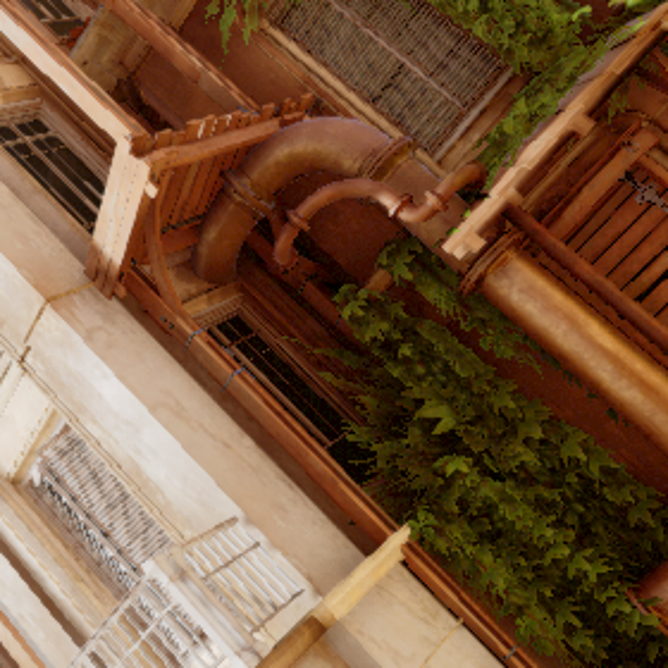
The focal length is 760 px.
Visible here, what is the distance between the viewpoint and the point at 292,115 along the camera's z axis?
842 cm

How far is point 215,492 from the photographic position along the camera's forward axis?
6626 mm

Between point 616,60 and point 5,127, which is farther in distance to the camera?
point 5,127

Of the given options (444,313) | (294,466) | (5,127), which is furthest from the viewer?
(5,127)

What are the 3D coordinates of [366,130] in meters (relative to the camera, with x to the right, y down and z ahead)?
(0.23, -1.90, 8.03)

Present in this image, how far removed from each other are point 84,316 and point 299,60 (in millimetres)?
4015

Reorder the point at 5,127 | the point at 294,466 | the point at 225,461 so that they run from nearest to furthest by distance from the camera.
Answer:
the point at 225,461
the point at 294,466
the point at 5,127

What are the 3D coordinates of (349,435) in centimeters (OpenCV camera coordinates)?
(13, 106, 785)

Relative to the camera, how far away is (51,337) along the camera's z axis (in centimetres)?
723

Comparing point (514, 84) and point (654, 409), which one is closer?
point (654, 409)

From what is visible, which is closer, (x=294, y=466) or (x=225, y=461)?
(x=225, y=461)

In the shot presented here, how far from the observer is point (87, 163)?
389 inches

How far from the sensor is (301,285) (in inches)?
353

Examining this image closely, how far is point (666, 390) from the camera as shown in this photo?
7.11 m

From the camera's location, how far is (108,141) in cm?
986

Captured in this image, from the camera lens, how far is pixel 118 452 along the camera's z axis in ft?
23.5

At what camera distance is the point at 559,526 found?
24.6 ft

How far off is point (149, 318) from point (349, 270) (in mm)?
2250

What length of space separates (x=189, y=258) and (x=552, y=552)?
16.4ft

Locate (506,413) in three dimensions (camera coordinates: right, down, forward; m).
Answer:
(1.64, 0.84, 7.87)

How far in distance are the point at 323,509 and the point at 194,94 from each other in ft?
16.8

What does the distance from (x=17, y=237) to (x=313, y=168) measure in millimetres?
3087

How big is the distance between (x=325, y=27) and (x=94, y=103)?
3205 mm
